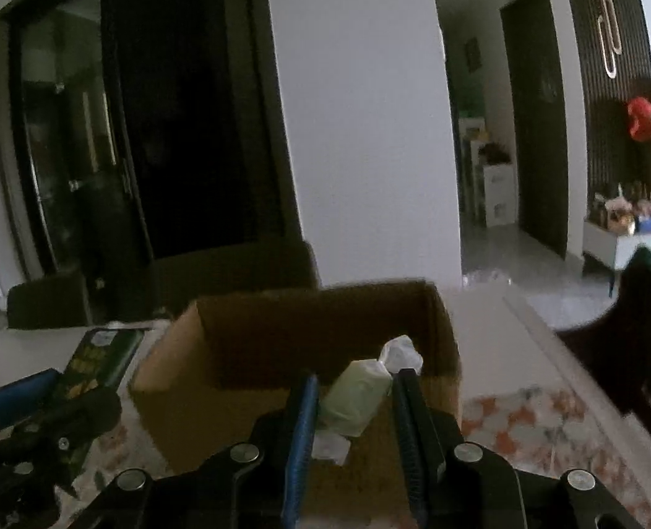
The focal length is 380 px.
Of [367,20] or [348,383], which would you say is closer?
[348,383]

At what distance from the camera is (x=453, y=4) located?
304.5 centimetres

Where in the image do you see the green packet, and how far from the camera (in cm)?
(98,364), 14.5 cm

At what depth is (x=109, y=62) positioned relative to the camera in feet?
4.347

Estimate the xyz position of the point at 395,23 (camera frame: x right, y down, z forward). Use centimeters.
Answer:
(23.1, -85.8, 114.2)

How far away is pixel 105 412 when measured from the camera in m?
0.131

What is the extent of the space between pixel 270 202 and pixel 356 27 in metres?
0.755

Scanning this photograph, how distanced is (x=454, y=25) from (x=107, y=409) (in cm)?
450.1

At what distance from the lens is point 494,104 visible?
3268 millimetres

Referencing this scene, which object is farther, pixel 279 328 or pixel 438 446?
pixel 279 328

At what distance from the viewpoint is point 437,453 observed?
0.245 feet

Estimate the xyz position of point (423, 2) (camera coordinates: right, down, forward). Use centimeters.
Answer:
(33.0, -95.0, 110.5)

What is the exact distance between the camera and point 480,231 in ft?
10.726

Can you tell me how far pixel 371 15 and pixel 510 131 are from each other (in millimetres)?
2485

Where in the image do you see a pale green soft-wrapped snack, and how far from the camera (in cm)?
[355, 396], 11.8 cm

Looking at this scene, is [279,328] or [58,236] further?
[58,236]

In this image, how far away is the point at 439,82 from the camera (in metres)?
1.208

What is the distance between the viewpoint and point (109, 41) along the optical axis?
4.252ft

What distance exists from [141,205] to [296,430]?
5.596ft
